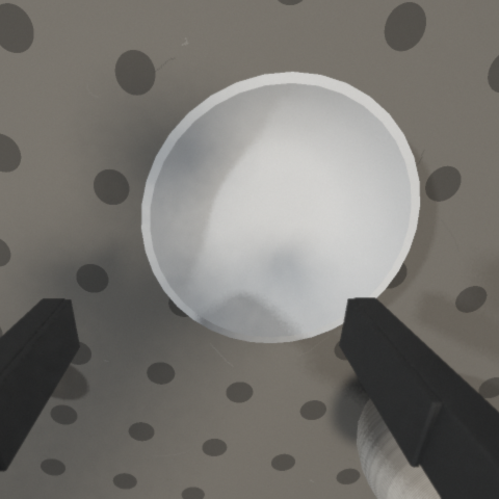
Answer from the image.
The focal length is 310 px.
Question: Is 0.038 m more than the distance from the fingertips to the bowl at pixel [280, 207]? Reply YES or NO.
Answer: NO.

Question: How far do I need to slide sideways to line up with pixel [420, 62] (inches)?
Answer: Right 3.1 in.

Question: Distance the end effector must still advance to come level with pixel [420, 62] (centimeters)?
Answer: About 6.5 cm.

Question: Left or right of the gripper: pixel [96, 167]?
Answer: Left.

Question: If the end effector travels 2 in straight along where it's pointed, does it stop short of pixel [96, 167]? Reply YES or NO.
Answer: YES.

